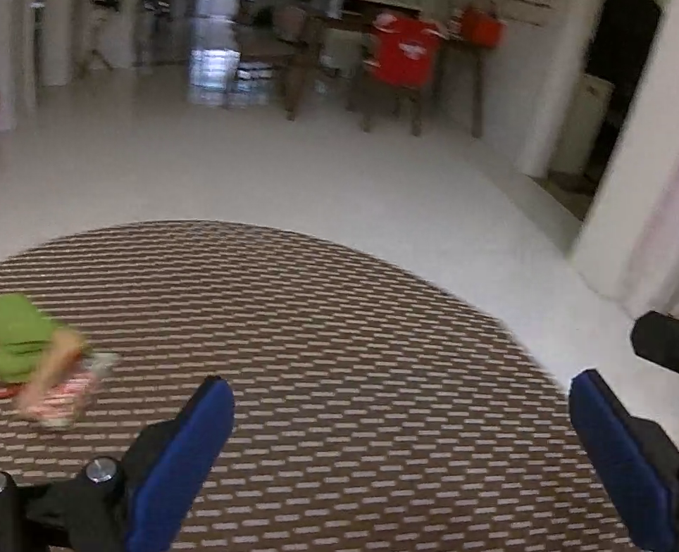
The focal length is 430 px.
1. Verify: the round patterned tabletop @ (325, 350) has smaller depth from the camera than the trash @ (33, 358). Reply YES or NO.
NO.
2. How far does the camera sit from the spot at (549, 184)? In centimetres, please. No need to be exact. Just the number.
282
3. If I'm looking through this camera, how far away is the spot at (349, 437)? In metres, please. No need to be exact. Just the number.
0.27
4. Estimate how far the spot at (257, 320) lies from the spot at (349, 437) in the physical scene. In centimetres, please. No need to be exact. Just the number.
12
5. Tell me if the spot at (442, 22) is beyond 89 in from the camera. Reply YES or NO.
YES.
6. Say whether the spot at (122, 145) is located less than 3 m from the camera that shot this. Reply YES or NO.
YES.
